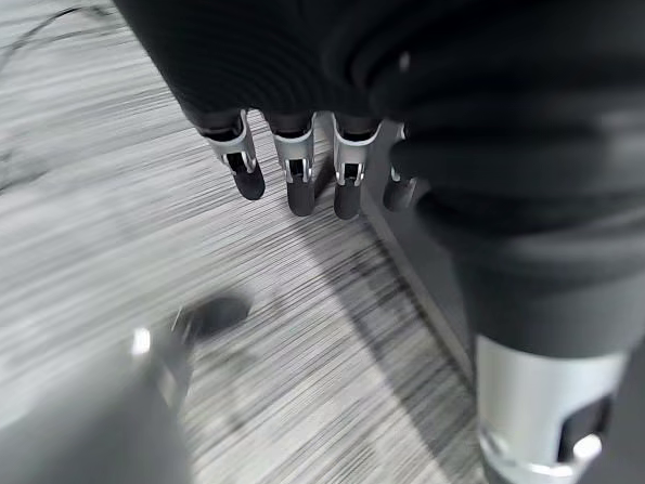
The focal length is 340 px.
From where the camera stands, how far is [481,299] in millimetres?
66

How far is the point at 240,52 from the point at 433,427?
74.4cm

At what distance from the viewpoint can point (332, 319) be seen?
65.7 cm

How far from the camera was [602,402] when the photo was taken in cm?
7.4

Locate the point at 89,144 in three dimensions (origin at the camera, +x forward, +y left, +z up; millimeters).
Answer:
(639, 424, 176)

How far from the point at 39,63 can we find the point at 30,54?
2.3cm

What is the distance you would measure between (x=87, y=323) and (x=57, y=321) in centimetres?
4.1

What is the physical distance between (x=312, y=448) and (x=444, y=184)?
24.74 inches

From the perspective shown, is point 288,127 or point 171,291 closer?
point 288,127

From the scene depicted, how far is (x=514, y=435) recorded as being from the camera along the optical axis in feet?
0.276

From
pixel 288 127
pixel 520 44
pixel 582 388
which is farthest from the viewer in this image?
pixel 288 127

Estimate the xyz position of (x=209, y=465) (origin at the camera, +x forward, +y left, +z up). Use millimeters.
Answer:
(517, 177, -351)

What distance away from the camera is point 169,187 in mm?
654

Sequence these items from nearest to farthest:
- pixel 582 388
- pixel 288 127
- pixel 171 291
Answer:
pixel 582 388 → pixel 288 127 → pixel 171 291

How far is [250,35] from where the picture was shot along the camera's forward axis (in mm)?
67

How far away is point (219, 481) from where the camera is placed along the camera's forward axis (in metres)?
0.514

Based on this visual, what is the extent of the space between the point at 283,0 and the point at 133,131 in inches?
28.55

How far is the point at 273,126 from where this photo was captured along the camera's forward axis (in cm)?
14.2

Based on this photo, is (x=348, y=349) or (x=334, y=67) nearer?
(x=334, y=67)

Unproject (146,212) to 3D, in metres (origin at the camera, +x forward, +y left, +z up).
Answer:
(0.628, 0.319, 0.052)

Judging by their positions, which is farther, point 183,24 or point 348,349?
point 348,349

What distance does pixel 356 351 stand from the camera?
2.137 ft

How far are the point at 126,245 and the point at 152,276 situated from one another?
72 millimetres
